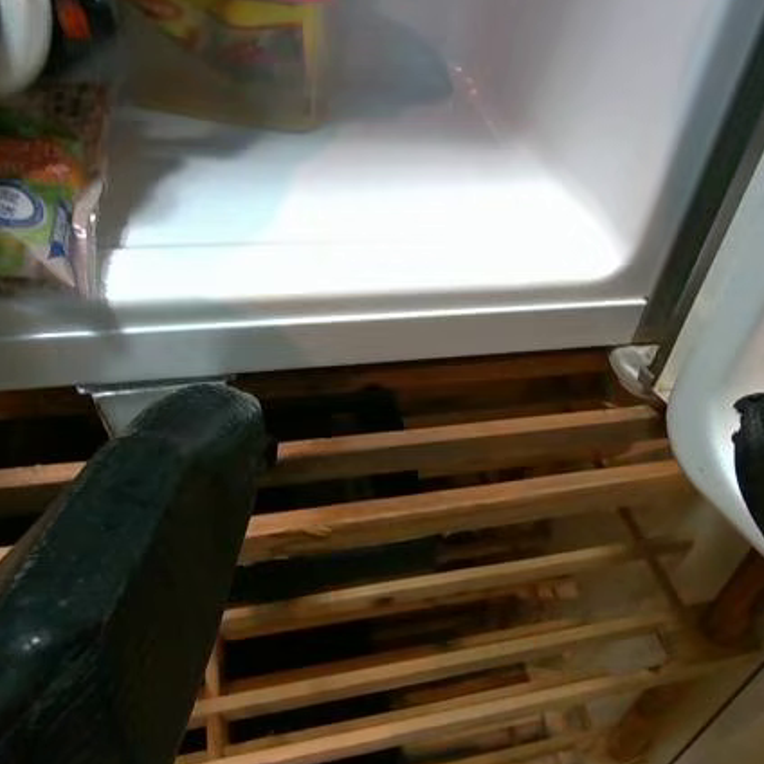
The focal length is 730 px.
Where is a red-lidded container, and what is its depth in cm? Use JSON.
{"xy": [227, 31], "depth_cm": 32.3}
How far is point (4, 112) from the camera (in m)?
0.265
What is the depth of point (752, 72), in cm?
22.7
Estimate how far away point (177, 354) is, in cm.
25.1
